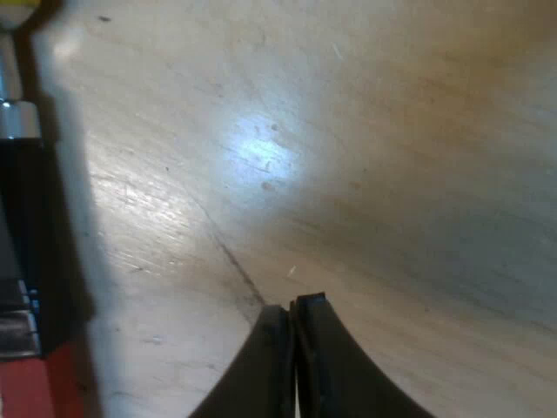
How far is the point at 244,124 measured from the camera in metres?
0.173

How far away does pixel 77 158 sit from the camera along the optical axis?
7.13 inches

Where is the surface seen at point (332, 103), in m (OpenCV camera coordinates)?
(0.015, -0.037, 0.169)

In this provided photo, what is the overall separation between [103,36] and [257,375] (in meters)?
0.133

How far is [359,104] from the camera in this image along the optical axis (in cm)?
16.8

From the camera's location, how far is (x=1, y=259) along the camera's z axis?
16.6 centimetres

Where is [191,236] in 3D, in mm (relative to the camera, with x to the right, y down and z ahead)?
(-32, 6, 183)

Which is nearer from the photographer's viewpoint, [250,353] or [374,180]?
[250,353]

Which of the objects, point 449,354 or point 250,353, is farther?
point 449,354

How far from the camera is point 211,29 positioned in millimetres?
168

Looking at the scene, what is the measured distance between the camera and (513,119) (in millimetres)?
165

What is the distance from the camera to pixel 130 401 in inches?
7.81

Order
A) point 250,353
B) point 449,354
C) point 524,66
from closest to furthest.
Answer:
point 250,353, point 524,66, point 449,354

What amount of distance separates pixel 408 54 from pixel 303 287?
0.271ft

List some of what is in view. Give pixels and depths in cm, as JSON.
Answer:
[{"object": "handle", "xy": [21, 217], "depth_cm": 16.6}]

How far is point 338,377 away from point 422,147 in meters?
0.108

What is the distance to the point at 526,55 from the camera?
0.161 metres

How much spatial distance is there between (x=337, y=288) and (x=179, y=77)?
0.087 m
